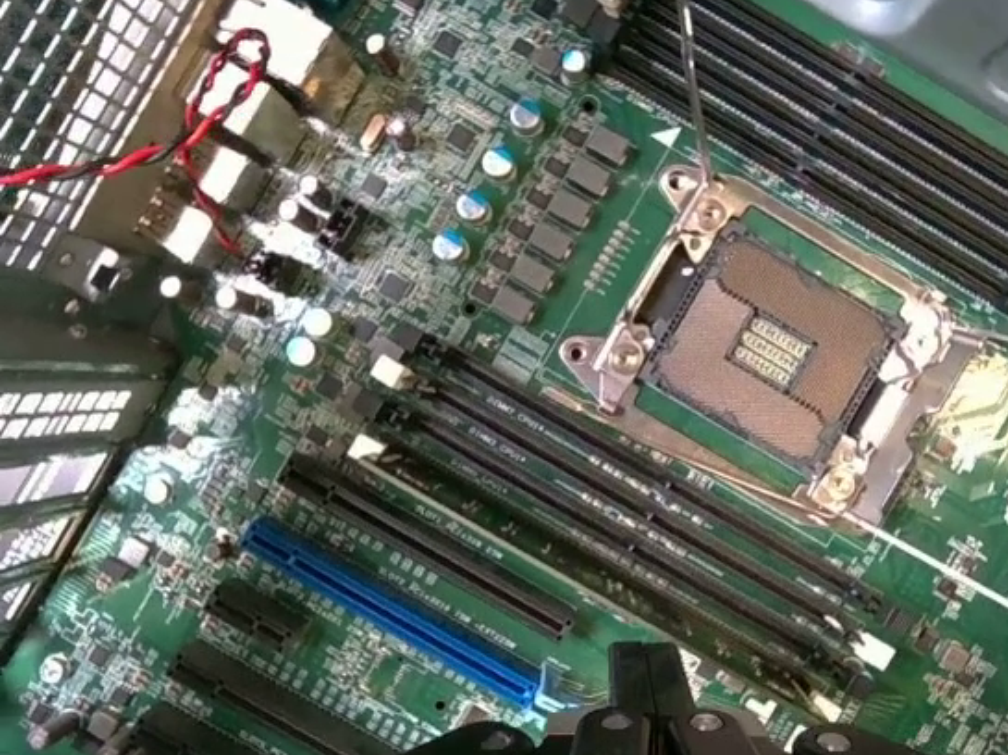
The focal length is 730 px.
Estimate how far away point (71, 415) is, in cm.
17.3
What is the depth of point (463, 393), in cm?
20.5
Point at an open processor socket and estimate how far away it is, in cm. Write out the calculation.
Position in the image: (777, 341)
Edges: (642, 280), (907, 435)
Apparent size = √((907 - 642)² + (435 - 280)²) = 307 px
Physical size ≈ 8.5 cm
Depth = focal length × physical size / apparent size = 730 × 8.5 / 307 = 20.2 cm
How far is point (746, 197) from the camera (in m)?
0.206
